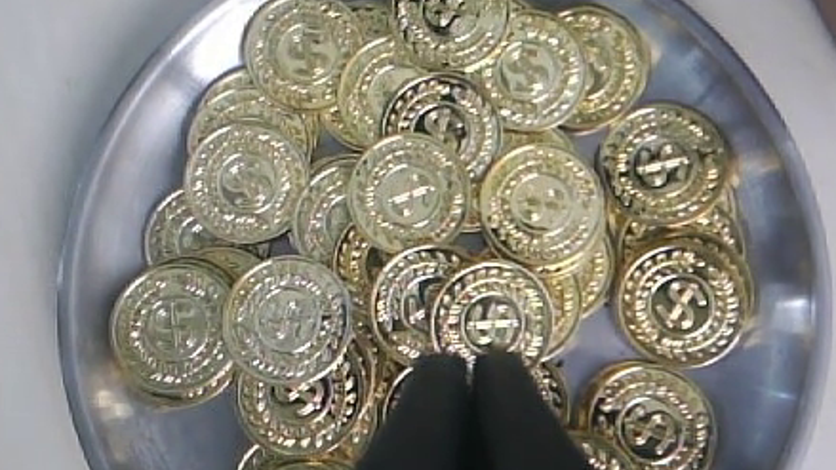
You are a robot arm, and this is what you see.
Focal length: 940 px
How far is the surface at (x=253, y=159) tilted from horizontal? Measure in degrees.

3 degrees

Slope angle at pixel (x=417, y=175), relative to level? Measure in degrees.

3 degrees

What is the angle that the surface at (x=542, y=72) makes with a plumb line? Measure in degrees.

86 degrees

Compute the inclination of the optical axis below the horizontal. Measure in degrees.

86 degrees

